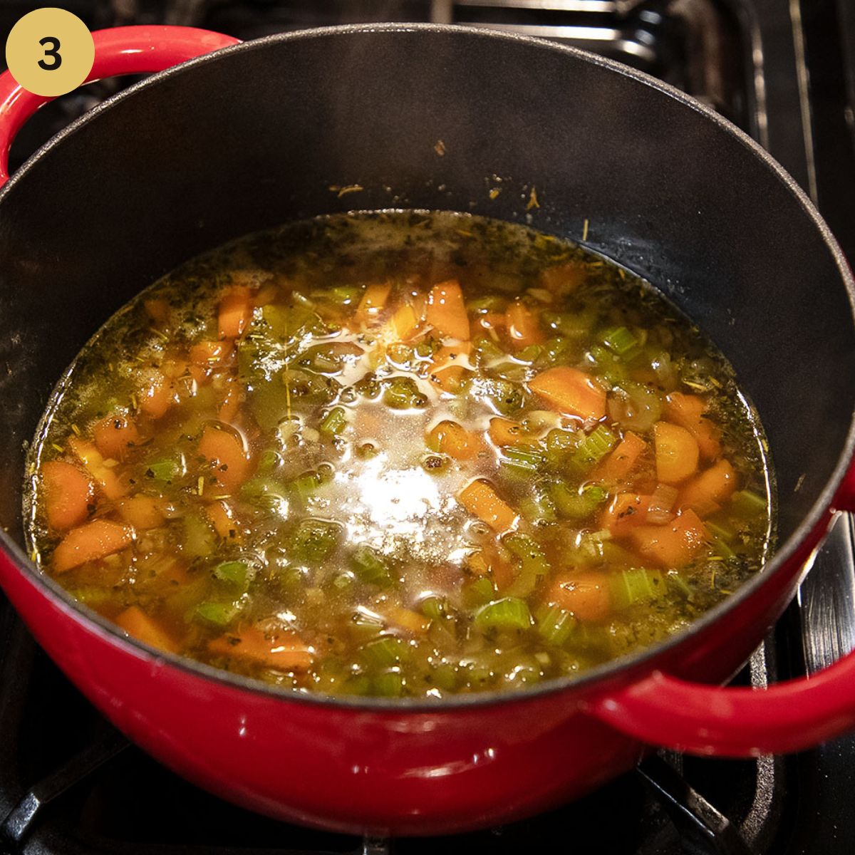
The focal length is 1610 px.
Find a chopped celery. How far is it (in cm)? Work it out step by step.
Pixel: (576, 500)
Opposite edges: (550, 496), (603, 501)
Apparent span = √((603 - 550)² + (501 - 496)²) = 53 px
Physical span ≈ 1.6 cm
Distance = focal length × physical span / apparent span = 1610 × 1.6 / 53 = 48.6 cm
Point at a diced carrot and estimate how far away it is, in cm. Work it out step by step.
Pixel: (265, 648)
Opposite edges: (211, 641), (311, 655)
Apparent span = √((311 - 211)² + (655 - 641)²) = 101 px
Physical span ≈ 2.9 cm
Distance = focal length × physical span / apparent span = 1610 × 2.9 / 101 = 46.2 cm
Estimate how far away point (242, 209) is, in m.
0.56
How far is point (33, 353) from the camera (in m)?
0.51
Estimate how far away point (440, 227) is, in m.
0.58
